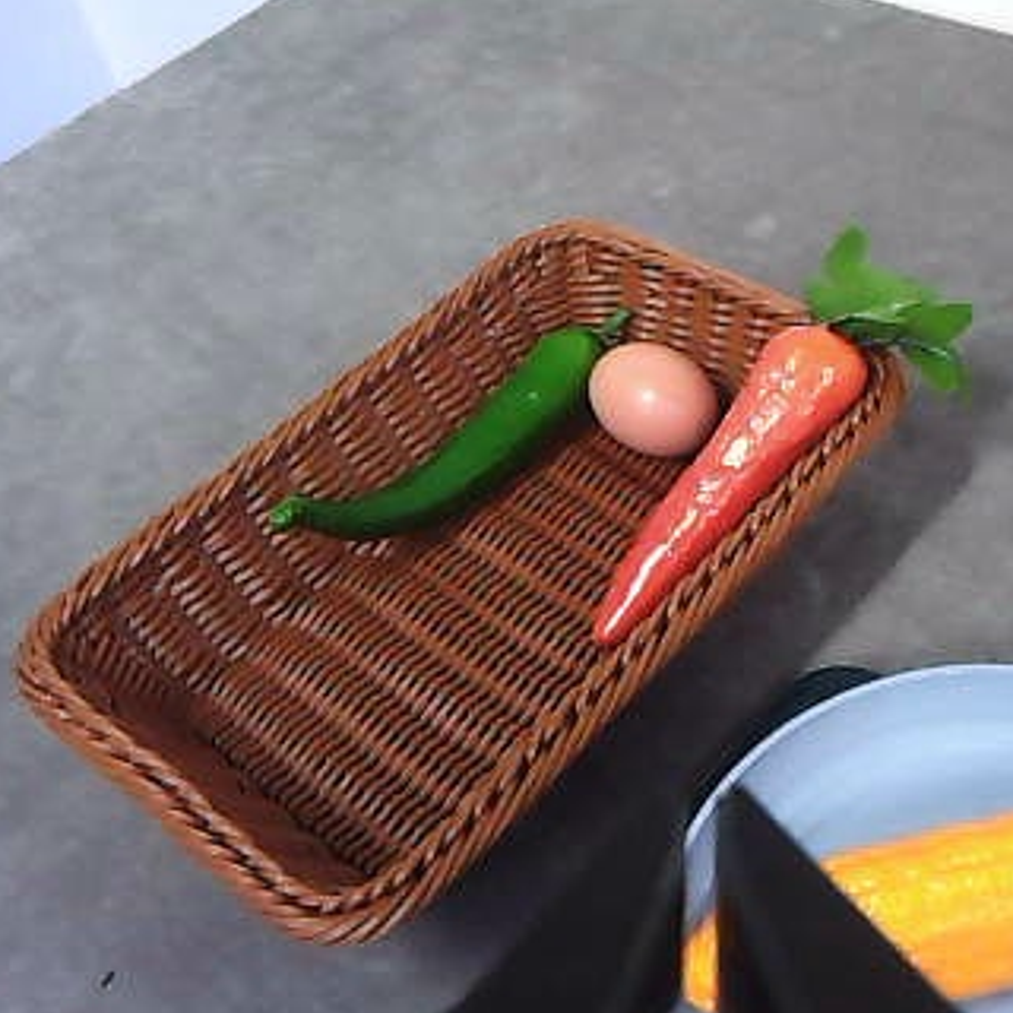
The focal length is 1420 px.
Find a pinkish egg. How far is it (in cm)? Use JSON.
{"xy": [653, 397], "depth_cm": 54.8}
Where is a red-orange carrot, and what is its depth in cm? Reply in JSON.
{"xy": [726, 473], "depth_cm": 49.6}
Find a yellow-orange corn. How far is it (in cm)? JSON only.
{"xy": [1001, 894], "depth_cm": 39.0}
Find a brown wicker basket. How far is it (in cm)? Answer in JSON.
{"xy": [286, 685], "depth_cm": 52.7}
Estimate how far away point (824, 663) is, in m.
0.512
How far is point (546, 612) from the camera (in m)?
0.529
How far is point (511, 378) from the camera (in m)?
0.595
